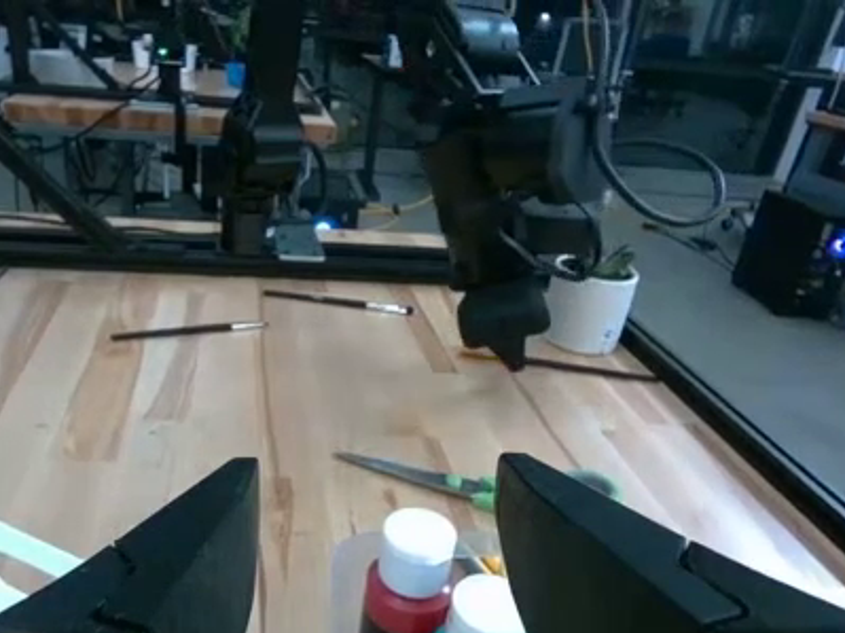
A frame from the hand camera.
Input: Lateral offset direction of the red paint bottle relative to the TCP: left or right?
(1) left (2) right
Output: 2
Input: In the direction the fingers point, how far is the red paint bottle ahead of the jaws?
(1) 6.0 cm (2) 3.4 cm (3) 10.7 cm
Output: 3
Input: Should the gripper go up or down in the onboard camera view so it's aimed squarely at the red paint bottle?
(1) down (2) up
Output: 1
